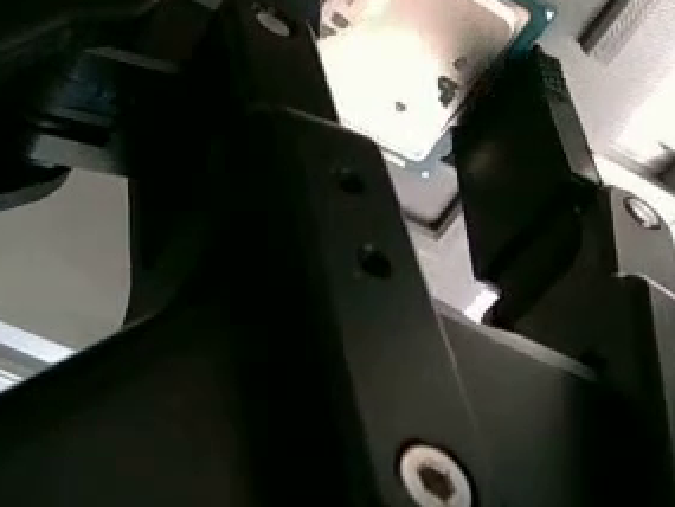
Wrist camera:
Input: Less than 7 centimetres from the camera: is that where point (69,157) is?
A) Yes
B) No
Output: B) No
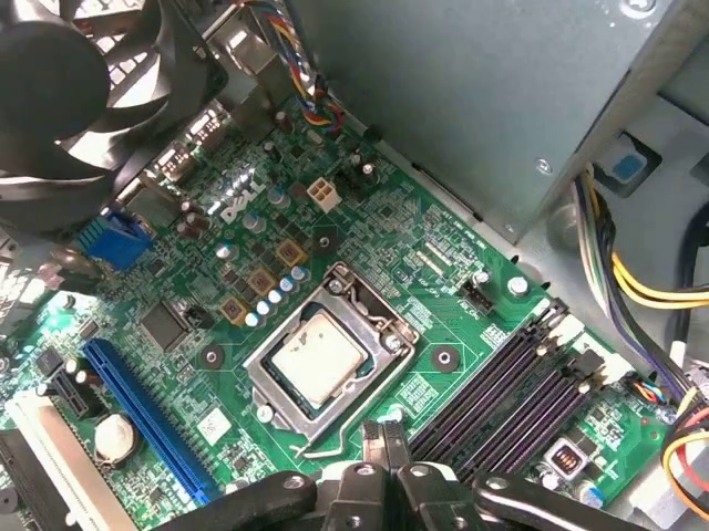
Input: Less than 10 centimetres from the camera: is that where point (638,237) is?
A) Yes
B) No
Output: B) No
